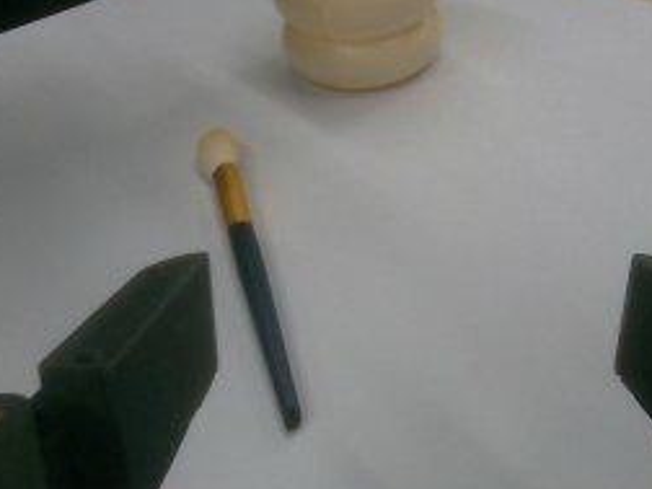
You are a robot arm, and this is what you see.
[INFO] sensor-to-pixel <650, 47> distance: 34.4 centimetres.
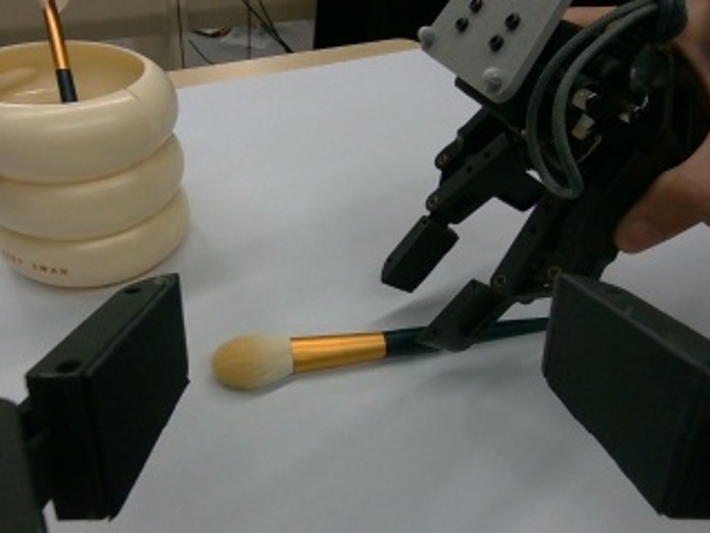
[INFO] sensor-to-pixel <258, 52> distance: 179.2 centimetres.
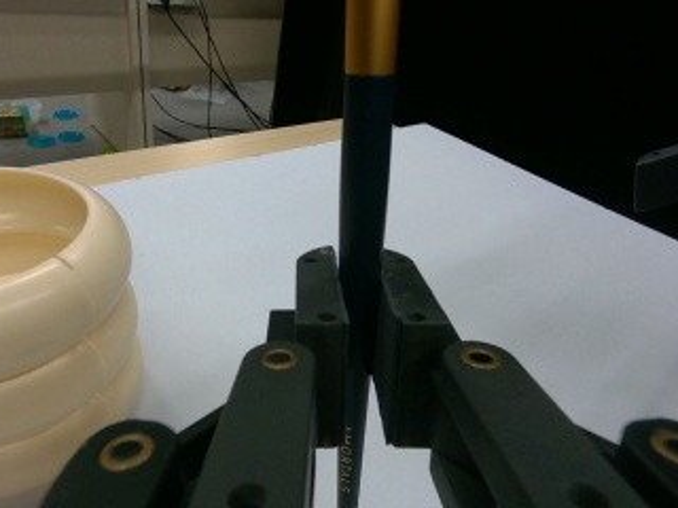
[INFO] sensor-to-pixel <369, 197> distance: 8.8 centimetres.
